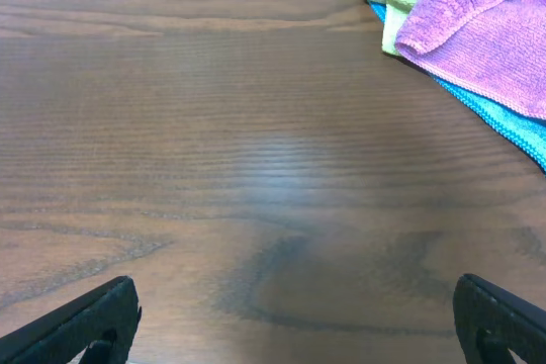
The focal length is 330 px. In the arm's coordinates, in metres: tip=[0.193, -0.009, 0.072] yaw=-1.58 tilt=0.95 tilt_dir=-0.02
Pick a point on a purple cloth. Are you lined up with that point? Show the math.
Purple cloth: pixel (524, 51)
Where the gripper would land if lowered straight down: (289, 329)
Offset right in the image ~ 0.153 m
Offset up in the image ~ 0.163 m
Image right, in the arm's axes = (cos(yaw), sin(yaw)) = (cos(-1.58), sin(-1.58)) = (-0.009, -1.000)
Image up, in the arm's axes = (-sin(yaw), cos(yaw)) = (1.000, -0.009)
Move = offset right * image right + offset up * image up = 0.153 * (-0.009, -1.000) + 0.163 * (1.000, -0.009) = (0.162, -0.154) m
New position = tip + move = (0.193, -0.009) + (0.162, -0.154) = (0.355, -0.163) m
Distance to move = sqrt(0.162**2 + (-0.154)**2) = 0.224 m
Lined up (within 0.02 m)? 0.224 >= 0.02, so no
